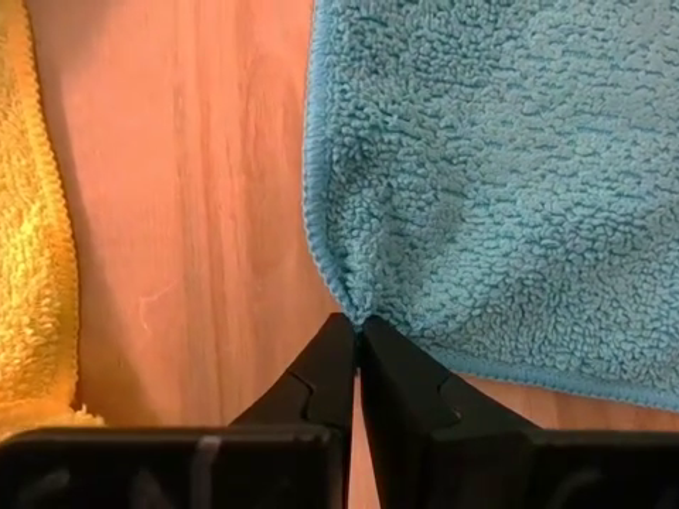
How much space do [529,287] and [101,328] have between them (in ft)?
0.357

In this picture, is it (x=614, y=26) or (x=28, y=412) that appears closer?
(x=28, y=412)

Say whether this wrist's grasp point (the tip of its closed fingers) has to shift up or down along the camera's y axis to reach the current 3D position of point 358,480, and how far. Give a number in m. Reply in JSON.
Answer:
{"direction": "down", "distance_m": 0.037}

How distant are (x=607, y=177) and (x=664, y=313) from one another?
3.9 centimetres

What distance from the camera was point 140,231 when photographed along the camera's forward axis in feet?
0.362

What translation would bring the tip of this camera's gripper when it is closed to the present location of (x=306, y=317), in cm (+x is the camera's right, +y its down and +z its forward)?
(-1.4, -0.4, 0.4)

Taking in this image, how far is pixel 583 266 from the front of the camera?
12.0cm

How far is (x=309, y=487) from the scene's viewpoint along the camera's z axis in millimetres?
35

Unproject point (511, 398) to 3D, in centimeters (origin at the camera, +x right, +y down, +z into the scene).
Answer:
(4.4, 3.7, 11.9)

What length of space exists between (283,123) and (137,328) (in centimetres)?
6.2

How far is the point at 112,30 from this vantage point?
4.21 inches

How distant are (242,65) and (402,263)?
6.3 cm

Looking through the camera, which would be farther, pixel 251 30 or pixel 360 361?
pixel 251 30

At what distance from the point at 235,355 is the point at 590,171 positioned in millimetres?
102

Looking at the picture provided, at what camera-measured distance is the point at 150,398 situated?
0.112 m

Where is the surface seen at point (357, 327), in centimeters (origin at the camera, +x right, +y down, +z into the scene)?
(0.4, 1.5, 9.7)

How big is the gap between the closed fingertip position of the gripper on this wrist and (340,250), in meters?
0.022

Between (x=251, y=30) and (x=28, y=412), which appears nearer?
(x=28, y=412)

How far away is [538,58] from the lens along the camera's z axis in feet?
0.385

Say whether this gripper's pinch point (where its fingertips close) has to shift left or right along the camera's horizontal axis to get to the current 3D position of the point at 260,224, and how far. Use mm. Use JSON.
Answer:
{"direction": "left", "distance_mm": 25}

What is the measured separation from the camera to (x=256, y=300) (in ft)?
0.371

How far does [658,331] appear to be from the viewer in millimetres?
122

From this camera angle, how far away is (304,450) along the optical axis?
0.112 feet

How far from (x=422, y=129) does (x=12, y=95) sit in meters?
0.098

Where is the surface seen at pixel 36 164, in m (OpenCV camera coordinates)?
(-0.072, -0.021, 0.104)
